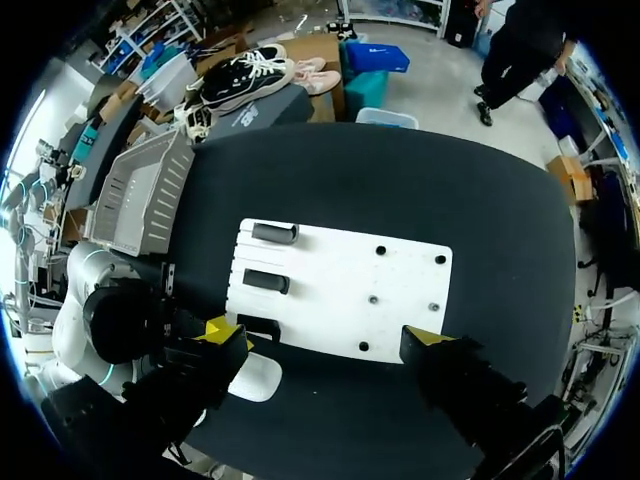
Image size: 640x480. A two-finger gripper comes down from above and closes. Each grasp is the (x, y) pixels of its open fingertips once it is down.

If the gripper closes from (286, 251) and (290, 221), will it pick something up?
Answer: Yes

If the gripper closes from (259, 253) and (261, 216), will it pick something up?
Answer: Yes

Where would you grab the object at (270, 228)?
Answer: [[277, 252], [282, 220]]

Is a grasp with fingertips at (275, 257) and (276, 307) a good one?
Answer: Yes

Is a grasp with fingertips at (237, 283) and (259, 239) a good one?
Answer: No

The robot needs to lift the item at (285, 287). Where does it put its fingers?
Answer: [[268, 296], [274, 265]]

